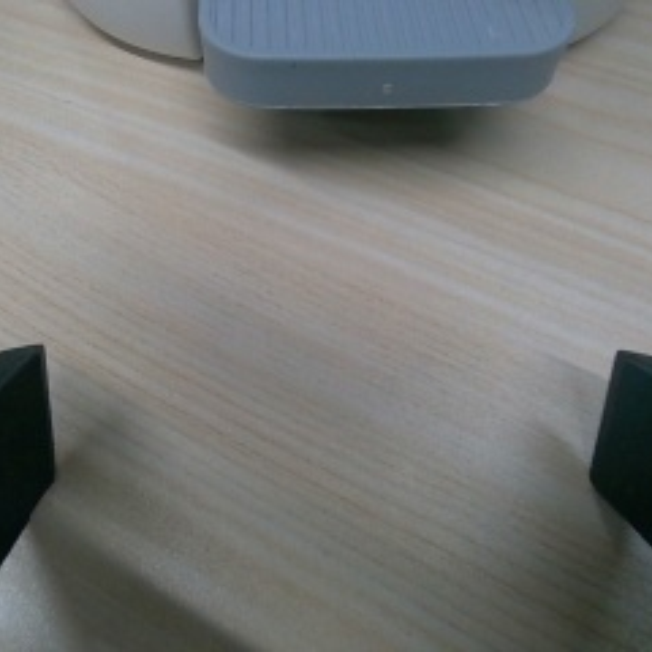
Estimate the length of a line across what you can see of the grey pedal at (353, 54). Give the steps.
Actual size ≈ 6.1 cm
Opposite edges: (205, 54), (560, 54)
Size in the image = 560 − 205 = 355 px
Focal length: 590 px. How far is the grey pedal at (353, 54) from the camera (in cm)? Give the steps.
Distance = focal length × actual size ÷ size in the image = 590 × 6.1 ÷ 355 = 10.1 cm
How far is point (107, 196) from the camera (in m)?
0.127
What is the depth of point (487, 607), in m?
0.090
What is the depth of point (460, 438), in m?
0.103
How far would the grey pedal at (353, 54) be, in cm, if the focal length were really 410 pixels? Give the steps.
Distance = focal length × actual size ÷ size in the image = 410 × 6.1 ÷ 355 = 7.0 cm
